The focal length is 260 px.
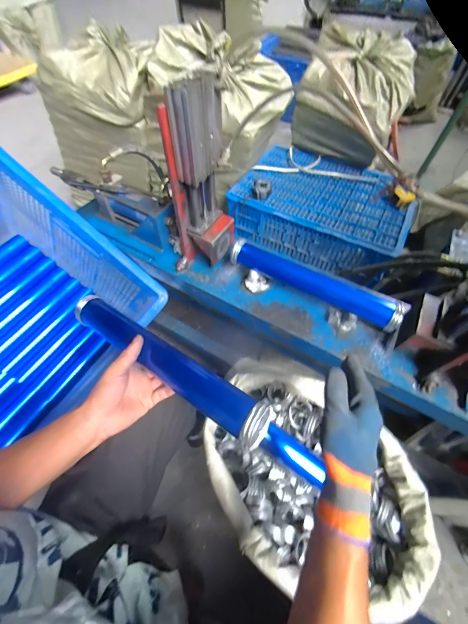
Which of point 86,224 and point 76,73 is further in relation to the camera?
point 76,73

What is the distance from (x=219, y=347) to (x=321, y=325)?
446 mm

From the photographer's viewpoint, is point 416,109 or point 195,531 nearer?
point 195,531

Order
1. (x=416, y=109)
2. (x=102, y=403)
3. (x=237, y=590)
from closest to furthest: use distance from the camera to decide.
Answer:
(x=102, y=403), (x=237, y=590), (x=416, y=109)

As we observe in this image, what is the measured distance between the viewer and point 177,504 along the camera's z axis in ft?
2.487

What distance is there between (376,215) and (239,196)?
0.488 m

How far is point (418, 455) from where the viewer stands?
78.0 centimetres

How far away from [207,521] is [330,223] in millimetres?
997

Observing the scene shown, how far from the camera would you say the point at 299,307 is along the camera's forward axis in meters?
0.577

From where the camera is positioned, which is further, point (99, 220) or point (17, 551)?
point (99, 220)

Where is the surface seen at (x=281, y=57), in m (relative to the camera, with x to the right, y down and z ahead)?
(0.346, -1.847, 1.915)

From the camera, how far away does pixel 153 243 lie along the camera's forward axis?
63.6 cm

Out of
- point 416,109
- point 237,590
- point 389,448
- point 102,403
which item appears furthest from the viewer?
point 416,109

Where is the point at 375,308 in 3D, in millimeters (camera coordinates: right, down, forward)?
(275, -6, 514)

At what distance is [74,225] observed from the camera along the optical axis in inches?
25.67

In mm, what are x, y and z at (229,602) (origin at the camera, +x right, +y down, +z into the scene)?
(-12, 737, 669)

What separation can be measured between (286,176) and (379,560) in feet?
3.695

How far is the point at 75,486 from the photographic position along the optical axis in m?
0.422

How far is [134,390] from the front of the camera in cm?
38.6

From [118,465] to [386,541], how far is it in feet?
1.571

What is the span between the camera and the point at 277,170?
1065mm

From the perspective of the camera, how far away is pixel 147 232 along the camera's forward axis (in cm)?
61.8

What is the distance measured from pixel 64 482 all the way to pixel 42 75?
1253 mm
